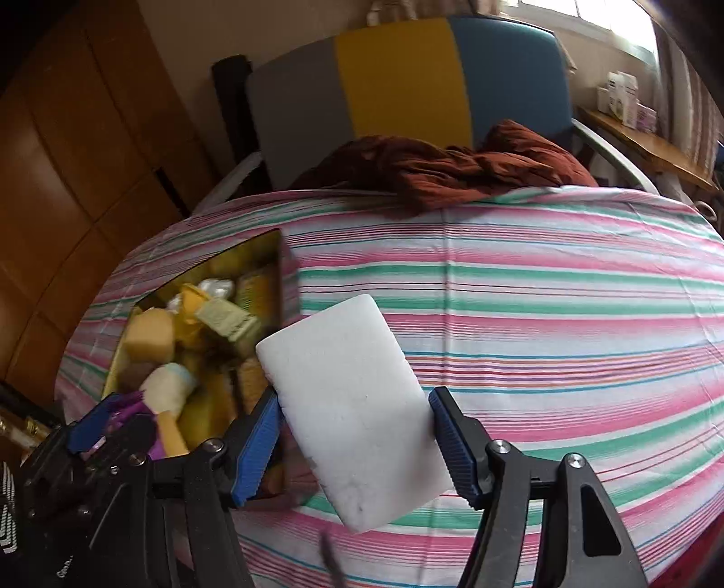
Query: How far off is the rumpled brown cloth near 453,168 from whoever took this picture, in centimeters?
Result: Looks like 31.9 centimeters.
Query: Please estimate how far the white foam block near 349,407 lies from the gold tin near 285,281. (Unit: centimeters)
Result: roughly 17.5 centimeters
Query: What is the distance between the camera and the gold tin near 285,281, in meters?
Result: Looks like 0.252 meters.
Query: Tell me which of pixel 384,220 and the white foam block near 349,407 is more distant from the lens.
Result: The farther one is pixel 384,220.
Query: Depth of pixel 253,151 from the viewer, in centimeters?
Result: Estimated at 96.0 centimeters.
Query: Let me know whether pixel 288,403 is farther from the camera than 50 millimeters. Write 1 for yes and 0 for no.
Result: 1
